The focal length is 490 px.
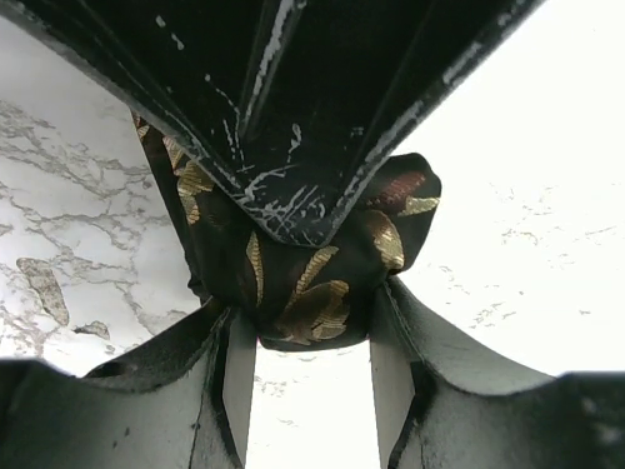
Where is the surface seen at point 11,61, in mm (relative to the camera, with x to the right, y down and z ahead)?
(-81, -46, 130)

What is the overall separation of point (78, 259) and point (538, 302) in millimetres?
170

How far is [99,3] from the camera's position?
60mm

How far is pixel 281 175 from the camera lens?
89 mm

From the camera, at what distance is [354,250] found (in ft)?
0.353

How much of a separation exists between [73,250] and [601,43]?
0.596 ft

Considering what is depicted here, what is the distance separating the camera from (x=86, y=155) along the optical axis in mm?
144

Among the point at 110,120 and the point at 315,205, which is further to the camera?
the point at 110,120

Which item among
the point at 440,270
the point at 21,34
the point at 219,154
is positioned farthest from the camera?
the point at 440,270

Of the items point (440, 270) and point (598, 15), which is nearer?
point (598, 15)

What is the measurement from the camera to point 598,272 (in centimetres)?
19.3

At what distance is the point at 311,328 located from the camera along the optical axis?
0.118 meters

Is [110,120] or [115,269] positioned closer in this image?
[110,120]

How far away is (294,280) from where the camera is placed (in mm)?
108

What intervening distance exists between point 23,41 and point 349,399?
16.6 centimetres

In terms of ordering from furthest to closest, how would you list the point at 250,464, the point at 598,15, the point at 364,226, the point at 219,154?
1. the point at 250,464
2. the point at 598,15
3. the point at 364,226
4. the point at 219,154

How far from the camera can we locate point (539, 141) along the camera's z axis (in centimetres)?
16.5

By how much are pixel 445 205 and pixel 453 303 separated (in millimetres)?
41

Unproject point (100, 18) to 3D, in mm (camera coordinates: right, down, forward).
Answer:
(-27, -28, 61)

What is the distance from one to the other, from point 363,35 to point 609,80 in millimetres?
134

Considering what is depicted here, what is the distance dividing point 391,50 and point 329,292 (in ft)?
0.195

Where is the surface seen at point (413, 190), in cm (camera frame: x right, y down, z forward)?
(2.2, -0.9, 10.5)

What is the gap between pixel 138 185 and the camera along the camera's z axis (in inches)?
5.90
